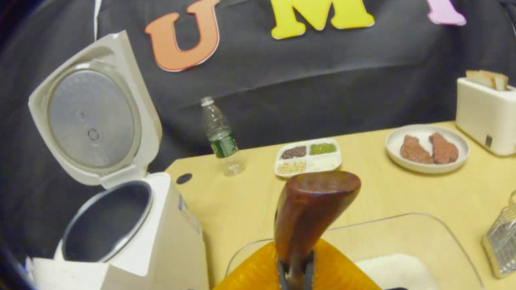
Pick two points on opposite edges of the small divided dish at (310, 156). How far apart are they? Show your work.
Real size ~ 16.4 cm
Opposite edges: (275, 162), (340, 151)
Size in pixels = sqrt((340 - 275)**2 + (162 - 151)**2) = 66 px
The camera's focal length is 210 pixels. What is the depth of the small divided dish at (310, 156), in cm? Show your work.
Depth = focal length * real size / size in pixels = 210 * 16.4 / 66 = 52.2 cm
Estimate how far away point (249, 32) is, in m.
0.584
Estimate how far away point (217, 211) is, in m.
0.411
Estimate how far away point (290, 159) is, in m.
0.527
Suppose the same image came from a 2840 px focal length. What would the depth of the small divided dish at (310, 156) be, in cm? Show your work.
Depth = focal length * real size / size in pixels = 2840 * 16.4 / 66 = 705.7 cm
